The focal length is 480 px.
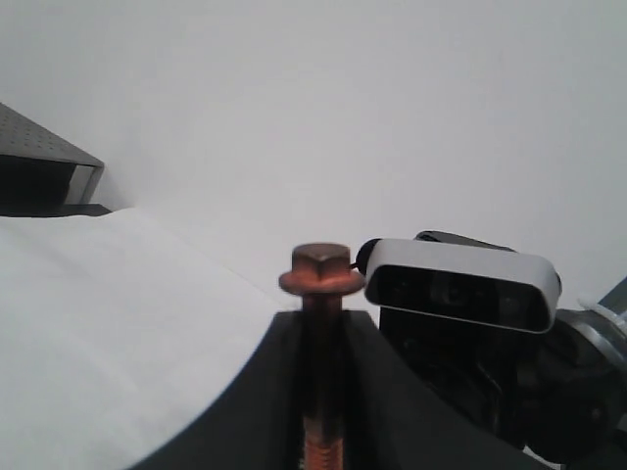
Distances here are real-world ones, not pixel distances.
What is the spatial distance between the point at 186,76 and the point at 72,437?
599mm

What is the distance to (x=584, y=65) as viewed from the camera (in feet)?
2.138

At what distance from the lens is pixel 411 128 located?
0.709m

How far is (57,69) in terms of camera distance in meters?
0.862

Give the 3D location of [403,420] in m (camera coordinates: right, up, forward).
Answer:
(0.013, -0.030, 0.071)

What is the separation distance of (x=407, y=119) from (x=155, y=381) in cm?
48.6

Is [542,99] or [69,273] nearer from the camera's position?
[69,273]

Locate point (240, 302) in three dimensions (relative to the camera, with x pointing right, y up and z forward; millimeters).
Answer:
(-106, -127, 695)

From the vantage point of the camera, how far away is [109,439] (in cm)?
34.6

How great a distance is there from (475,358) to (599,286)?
1.705 feet

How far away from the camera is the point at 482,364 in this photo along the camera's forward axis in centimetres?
23.0

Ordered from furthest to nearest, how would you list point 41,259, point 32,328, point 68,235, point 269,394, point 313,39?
point 313,39
point 68,235
point 41,259
point 32,328
point 269,394

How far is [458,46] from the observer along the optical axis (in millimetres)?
689

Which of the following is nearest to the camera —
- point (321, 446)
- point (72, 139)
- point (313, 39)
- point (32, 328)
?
point (321, 446)

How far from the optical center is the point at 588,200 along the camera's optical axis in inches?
25.74

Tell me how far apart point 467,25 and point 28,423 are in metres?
0.677

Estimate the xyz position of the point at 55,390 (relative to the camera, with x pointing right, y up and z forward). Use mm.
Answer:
(-194, -132, 365)

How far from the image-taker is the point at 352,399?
0.094 metres

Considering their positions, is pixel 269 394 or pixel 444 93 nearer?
pixel 269 394

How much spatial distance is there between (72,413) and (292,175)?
18.68 inches

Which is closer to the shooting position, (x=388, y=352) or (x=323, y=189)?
(x=388, y=352)

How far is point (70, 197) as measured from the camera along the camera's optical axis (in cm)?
80.2

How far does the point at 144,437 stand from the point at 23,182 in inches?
19.05
